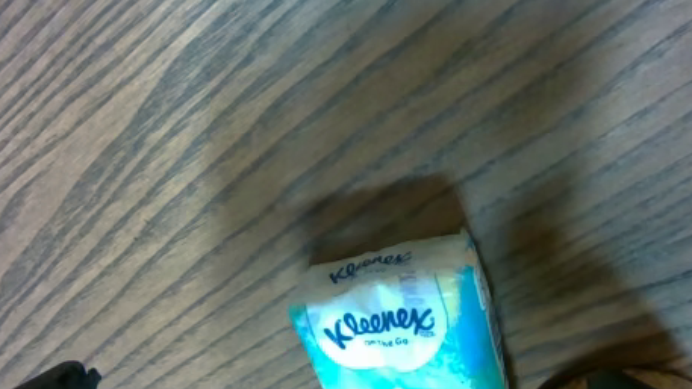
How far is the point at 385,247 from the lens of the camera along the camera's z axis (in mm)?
150

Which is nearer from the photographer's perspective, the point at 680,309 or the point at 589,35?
the point at 589,35

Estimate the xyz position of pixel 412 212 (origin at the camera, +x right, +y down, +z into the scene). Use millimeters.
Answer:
(20, 5, 145)

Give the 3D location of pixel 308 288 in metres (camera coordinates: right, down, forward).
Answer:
(-0.010, 0.026, 0.136)

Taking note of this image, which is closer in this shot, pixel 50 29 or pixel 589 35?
pixel 589 35

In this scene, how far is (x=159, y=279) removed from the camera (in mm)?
169

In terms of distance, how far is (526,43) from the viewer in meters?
0.124

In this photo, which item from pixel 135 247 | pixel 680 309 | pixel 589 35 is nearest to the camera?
pixel 589 35

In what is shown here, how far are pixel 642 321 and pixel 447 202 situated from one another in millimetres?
70

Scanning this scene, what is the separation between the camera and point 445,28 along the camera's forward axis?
126 mm

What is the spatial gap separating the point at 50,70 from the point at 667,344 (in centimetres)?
20.5

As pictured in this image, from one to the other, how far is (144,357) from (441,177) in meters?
0.130

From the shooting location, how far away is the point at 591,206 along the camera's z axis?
0.446 ft

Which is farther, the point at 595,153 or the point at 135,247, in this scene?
the point at 135,247

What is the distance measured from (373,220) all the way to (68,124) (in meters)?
0.099

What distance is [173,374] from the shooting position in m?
0.184

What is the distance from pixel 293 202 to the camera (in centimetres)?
15.1

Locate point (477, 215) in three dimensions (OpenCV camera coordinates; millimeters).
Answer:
(38, 6, 142)

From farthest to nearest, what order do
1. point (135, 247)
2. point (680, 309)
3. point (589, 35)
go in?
point (135, 247), point (680, 309), point (589, 35)

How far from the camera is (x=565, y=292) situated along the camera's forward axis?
146 millimetres

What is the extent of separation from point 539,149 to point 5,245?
0.182m

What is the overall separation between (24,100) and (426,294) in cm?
13.5

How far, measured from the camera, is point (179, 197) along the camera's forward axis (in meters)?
0.157
